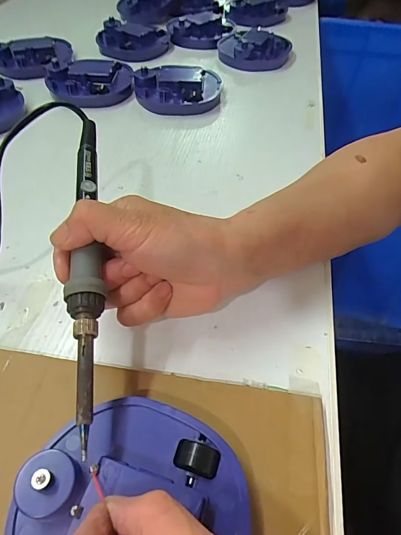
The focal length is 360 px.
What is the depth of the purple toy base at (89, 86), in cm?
45.6
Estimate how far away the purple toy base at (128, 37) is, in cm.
53.5
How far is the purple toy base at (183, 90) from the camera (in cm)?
44.8
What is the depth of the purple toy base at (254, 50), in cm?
54.0
